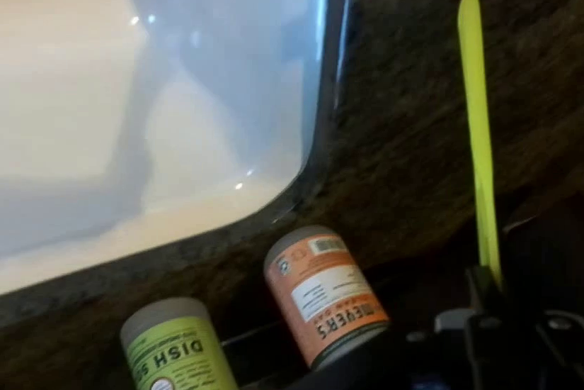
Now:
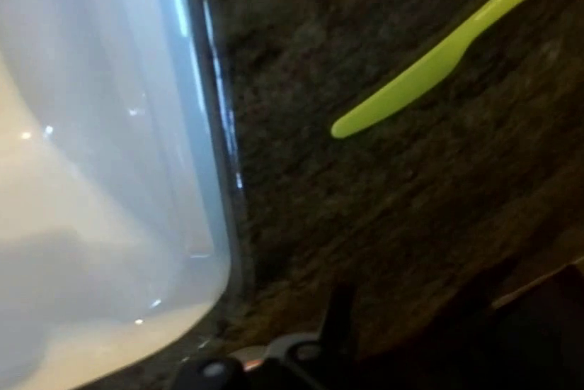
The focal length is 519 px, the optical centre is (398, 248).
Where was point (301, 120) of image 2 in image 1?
[399, 23]
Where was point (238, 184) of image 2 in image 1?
[340, 73]
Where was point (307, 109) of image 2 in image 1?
[405, 14]
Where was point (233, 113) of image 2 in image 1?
[354, 8]
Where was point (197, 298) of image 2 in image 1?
[278, 177]
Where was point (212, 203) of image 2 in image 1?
[311, 90]
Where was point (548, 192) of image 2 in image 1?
[568, 127]
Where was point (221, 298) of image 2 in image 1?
[298, 179]
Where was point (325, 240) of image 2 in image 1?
[390, 137]
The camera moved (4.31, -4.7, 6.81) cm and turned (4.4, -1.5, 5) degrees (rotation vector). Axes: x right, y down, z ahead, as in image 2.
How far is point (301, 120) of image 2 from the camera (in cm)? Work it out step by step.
In image 1: (399, 23)
Lens distortion: small
Without the rotation = (399, 23) rotated by (-4.4, 1.5, -5) degrees = (395, 69)
Disparity in x = 395 - 301 = 94 px
Pixels from centre = 395 - 398 = -3 px
Depth = (focal length · move right - pixels from centre · move ahead) / disparity = (519 · 4.31 - (-3) · 6.81) / 94 = (2236.89 - (-20.43)) / 94 = 2257.32 / 94 = 24.0 cm
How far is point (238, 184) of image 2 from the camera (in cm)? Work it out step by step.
In image 1: (340, 73)
Lens distortion: small
Without the rotation = (340, 73) rotated by (-4.4, 1.5, -5) degrees = (342, 122)
Disparity in x = 342 - 238 = 104 px
Pixels from centre = 342 - 398 = -56 px
Depth = (focal length · move right - pixels from centre · move ahead) / disparity = (519 · 4.31 - (-56) · 6.81) / 104 = (2236.89 - (-381.36)) / 104 = 2618.25 / 104 = 25.2 cm
